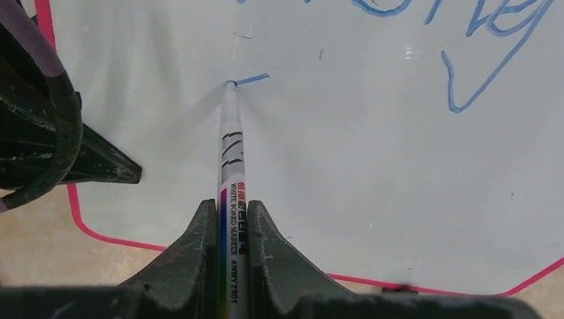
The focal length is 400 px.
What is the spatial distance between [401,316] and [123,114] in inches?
7.67

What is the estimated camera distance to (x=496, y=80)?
7.40 inches

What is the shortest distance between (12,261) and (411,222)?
0.296 meters

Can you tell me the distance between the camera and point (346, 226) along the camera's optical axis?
0.273 metres

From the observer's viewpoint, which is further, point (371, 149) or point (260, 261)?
point (371, 149)

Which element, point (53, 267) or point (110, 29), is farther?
point (53, 267)

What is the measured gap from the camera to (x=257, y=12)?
16.2cm

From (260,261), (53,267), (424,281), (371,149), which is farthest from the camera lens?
(424,281)

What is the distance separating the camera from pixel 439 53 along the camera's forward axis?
17.7 centimetres

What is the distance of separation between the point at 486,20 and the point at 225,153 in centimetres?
11.8

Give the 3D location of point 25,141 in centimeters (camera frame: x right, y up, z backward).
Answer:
(-13.6, 0.9, -19.9)

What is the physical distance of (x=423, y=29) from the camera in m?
0.168

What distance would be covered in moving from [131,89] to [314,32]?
9.1cm

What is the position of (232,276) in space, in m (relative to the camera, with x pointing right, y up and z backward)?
(-0.012, -0.029, -0.099)

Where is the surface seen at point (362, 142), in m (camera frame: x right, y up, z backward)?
(0.042, 0.009, -0.216)

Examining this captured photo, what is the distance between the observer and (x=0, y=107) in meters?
0.181

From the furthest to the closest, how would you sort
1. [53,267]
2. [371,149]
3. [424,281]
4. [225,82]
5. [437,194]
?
[424,281], [53,267], [437,194], [371,149], [225,82]

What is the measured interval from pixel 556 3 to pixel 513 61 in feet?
0.088

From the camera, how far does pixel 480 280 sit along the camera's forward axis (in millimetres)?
329

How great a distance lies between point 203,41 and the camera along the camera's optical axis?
6.71 inches

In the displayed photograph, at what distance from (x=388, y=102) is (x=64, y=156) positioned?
146 mm

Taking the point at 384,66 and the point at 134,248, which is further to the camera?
the point at 134,248

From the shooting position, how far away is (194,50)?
0.571 ft
